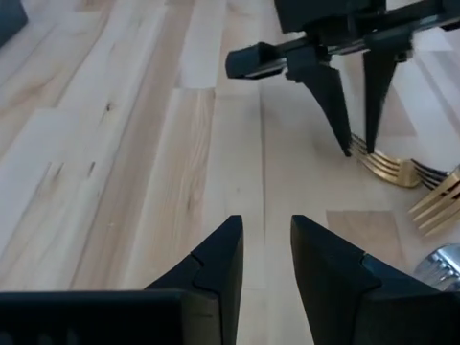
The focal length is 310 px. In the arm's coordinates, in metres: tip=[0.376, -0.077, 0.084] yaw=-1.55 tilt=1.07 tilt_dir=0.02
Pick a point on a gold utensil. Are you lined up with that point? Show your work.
Gold utensil: pixel (394, 171)
Spot straight below the gripper: (258, 311)
Offset right in the picture ≈ 0.106 m
Offset up in the picture ≈ 0.098 m
Picture right, in the arm's axes = (cos(yaw), sin(yaw)) = (cos(-1.55), sin(-1.55)) = (0.021, -1.000)
Picture up, in the arm's axes = (-sin(yaw), cos(yaw)) = (1.000, 0.021)
Move = offset right × picture right + offset up × picture up = 0.106 × (0.021, -1.000) + 0.098 × (1.000, 0.021) = (0.100, -0.104) m
Goal = tip + move = (0.376, -0.077) + (0.100, -0.104) = (0.476, -0.181) m
Distance to move = √(0.100² + (-0.104)²) = 0.144 m
Lined up (within 0.02 m)? 0.144 ≥ 0.02, so no
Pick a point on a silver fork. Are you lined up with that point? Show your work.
Silver fork: pixel (448, 269)
Spot straight below the gripper: (258, 311)
Offset right in the picture ≈ 0.115 m
Offset up in the picture ≈ 0.023 m
Picture right, in the arm's axes = (cos(yaw), sin(yaw)) = (cos(-1.55), sin(-1.55)) = (0.021, -1.000)
Picture up, in the arm's axes = (-sin(yaw), cos(yaw)) = (1.000, 0.021)
Move = offset right × picture right + offset up × picture up = 0.115 × (0.021, -1.000) + 0.023 × (1.000, 0.021) = (0.025, -0.115) m
Goal = tip + move = (0.376, -0.077) + (0.025, -0.115) = (0.401, -0.192) m
Distance to move = √(0.025² + (-0.115)²) = 0.118 m
Lined up (within 0.02 m)? 0.118 ≥ 0.02, so no
